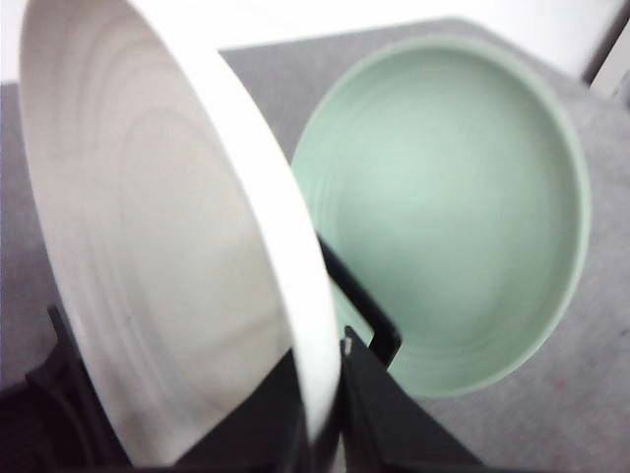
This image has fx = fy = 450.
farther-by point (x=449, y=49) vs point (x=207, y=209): 3.6 inches
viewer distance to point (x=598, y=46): 49.8 inches
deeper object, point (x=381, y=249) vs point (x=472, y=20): Point (x=472, y=20)
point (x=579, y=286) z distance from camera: 16.0 inches
